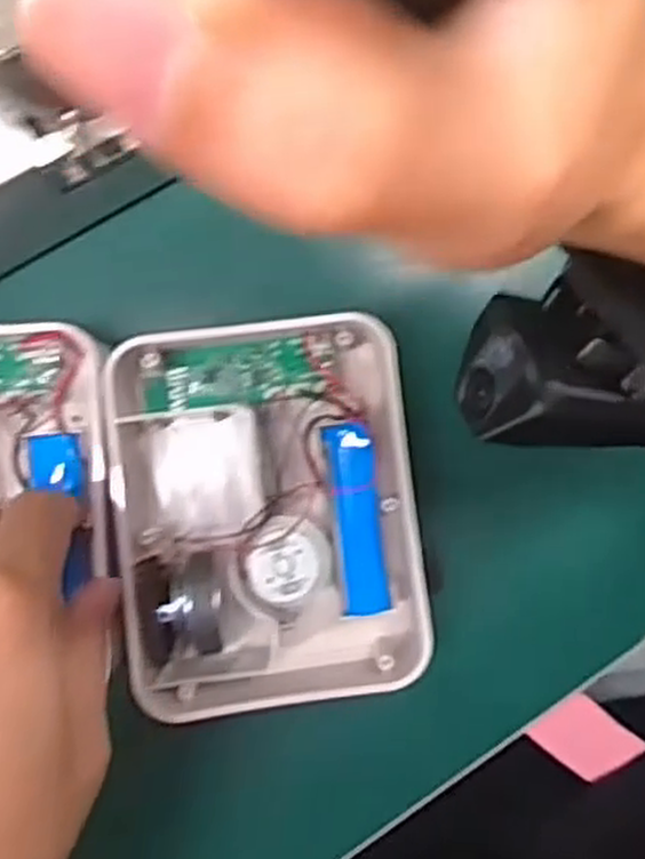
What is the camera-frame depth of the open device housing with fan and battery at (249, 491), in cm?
32.7
